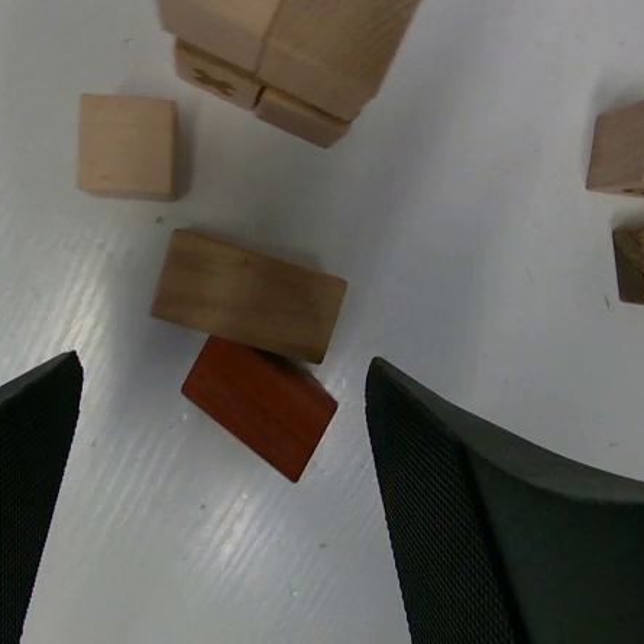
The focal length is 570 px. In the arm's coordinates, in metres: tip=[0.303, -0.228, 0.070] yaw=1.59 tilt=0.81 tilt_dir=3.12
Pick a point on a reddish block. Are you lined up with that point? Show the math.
Reddish block: at (258, 405)
Where the gripper would land if it went straight down: (219, 340)
Offset right in the image: about 0.014 m
Offset up in the image: about -0.021 m
Image right, in the arm's axes = (cos(yaw), sin(yaw)) = (cos(1.59), sin(1.59)) = (-0.019, 1.000)
Image up, in the arm's axes = (-sin(yaw), cos(yaw)) = (-1.000, -0.019)
Move = offset right * image right + offset up * image up = 0.014 * (-0.019, 1.000) + (-0.021) * (-1.000, -0.019) = (0.021, 0.014) m
New position = tip + move = (0.303, -0.228) + (0.021, 0.014) = (0.324, -0.214) m
Distance to move = sqrt(0.021^2 + 0.014^2) = 0.025 m
Lined up (within 0.02 m)? 0.025 >= 0.02, so no
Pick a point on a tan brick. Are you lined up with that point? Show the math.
Tan brick: at (246, 297)
Where the gripper would land if it went straight down: (219, 340)
Offset right in the image: about 0.008 m
Offset up in the image: about 0.016 m
Image right, in the arm's axes = (cos(yaw), sin(yaw)) = (cos(1.59), sin(1.59)) = (-0.019, 1.000)
Image up, in the arm's axes = (-sin(yaw), cos(yaw)) = (-1.000, -0.019)
Move = offset right * image right + offset up * image up = 0.008 * (-0.019, 1.000) + 0.016 * (-1.000, -0.019) = (-0.016, 0.008) m
New position = tip + move = (0.303, -0.228) + (-0.016, 0.008) = (0.287, -0.220) m
Distance to move = sqrt((-0.016)^2 + 0.008^2) = 0.018 m
Lined up (within 0.02 m)? 0.018 < 0.02, so yes
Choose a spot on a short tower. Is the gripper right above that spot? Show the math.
Short tower: at (287, 22)
Where the gripper would land if it went straight down: (219, 340)
Offset right in the image: about 0.016 m
Offset up in the image: about 0.084 m
Image right, in the arm's axes = (cos(yaw), sin(yaw)) = (cos(1.59), sin(1.59)) = (-0.019, 1.000)
Image up, in the arm's axes = (-sin(yaw), cos(yaw)) = (-1.000, -0.019)
Move = offset right * image right + offset up * image up = 0.016 * (-0.019, 1.000) + 0.084 * (-1.000, -0.019) = (-0.084, 0.014) m
New position = tip + move = (0.303, -0.228) + (-0.084, 0.014) = (0.219, -0.214) m
Distance to move = sqrt((-0.084)^2 + 0.014^2) = 0.085 m
Lined up (within 0.02 m)? 0.085 >= 0.02, so no
